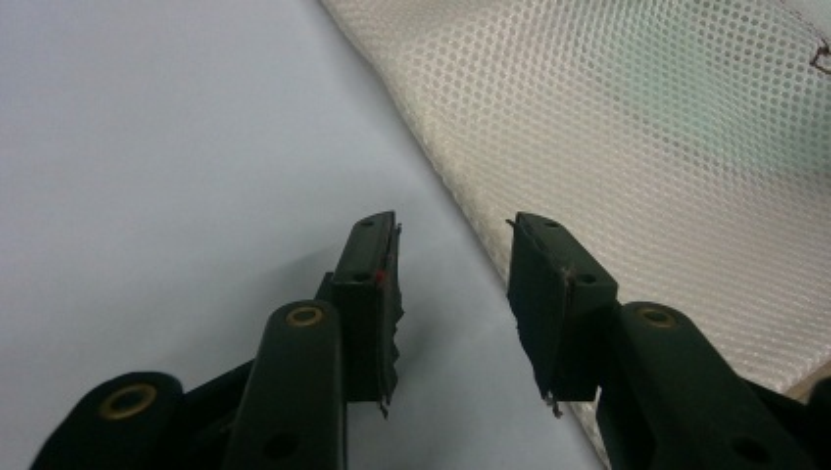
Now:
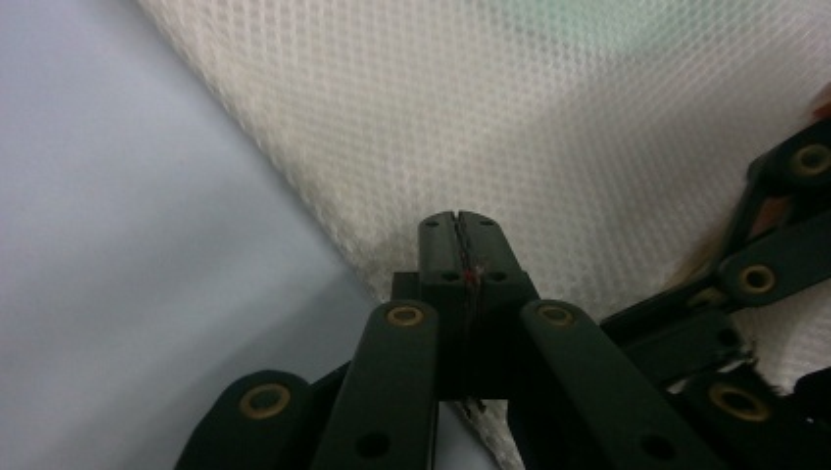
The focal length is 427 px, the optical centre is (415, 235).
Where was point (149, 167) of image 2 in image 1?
[375, 204]
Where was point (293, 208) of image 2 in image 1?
[478, 256]
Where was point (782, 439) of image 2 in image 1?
on the gripper
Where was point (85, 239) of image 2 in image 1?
[325, 251]
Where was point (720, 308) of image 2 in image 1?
on the gripper
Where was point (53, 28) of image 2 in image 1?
[321, 94]
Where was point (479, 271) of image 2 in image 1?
on the gripper
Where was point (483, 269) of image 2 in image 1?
on the gripper
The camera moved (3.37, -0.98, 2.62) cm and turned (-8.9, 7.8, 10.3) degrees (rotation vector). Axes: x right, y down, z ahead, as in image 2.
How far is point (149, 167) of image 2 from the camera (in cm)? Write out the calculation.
Same point in image 1: (375, 204)
Lens distortion: small
Without the rotation = (375, 204) rotated by (8.9, -7.8, -10.3) degrees = (302, 148)
Disparity in x = 302 - 149 = 153 px
Pixels from centre = 302 - 415 = -113 px
Depth = (focal length × move right - pixels from centre × move ahead) / disparity = (427 × 3.37 - (-113) × 2.62) / 153 = (1438.99 - (-296.06)) / 153 = 1735.05 / 153 = 11.3 cm
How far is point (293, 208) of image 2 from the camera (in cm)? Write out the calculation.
Same point in image 1: (478, 256)
Lens distortion: small
Without the rotation = (478, 256) rotated by (8.9, -7.8, -10.3) degrees = (417, 183)
Disparity in x = 417 - 293 = 124 px
Pixels from centre = 417 - 415 = 2 px
Depth = (focal length × move right - pixels from centre × move ahead) / disparity = (427 × 3.37 - 2 × 2.62) / 124 = (1438.99 - 5.24) / 124 = 1433.75 / 124 = 11.6 cm
